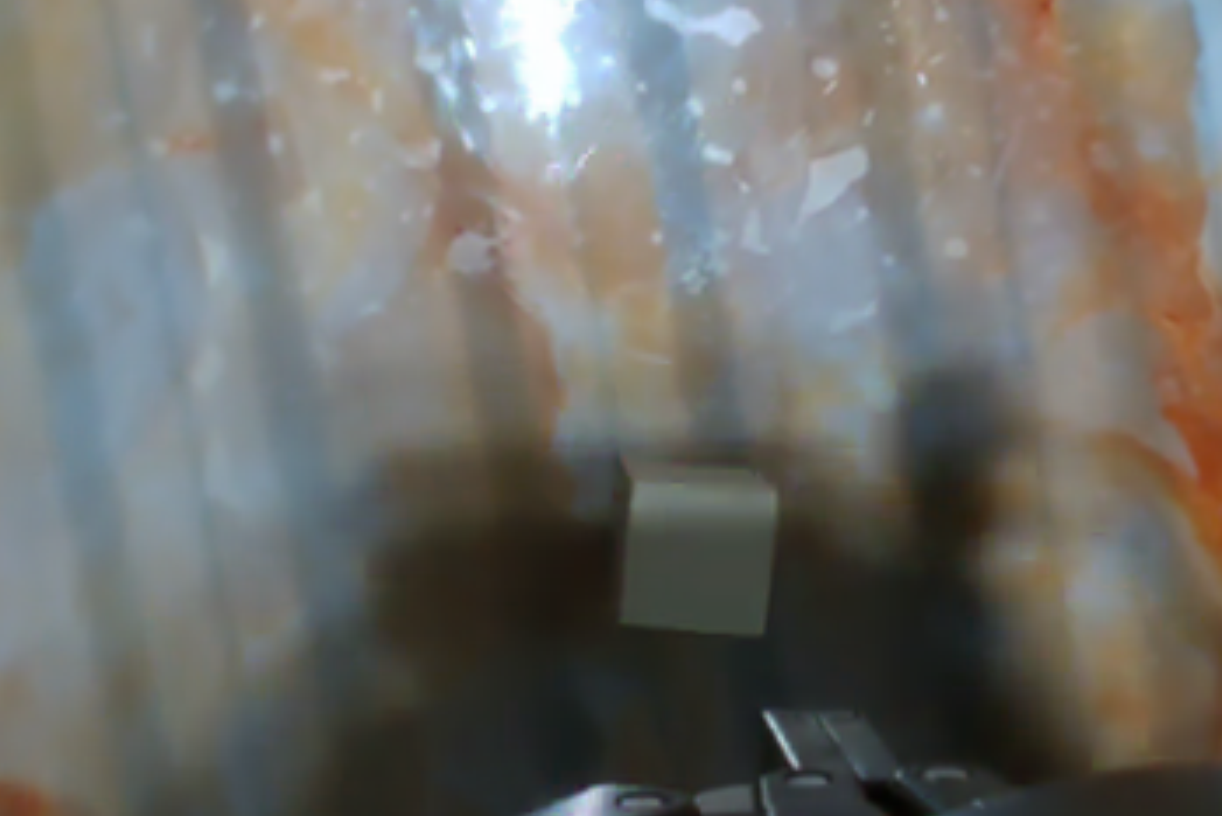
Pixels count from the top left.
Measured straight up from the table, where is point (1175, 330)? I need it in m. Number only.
0.000
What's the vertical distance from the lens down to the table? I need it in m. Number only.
0.339
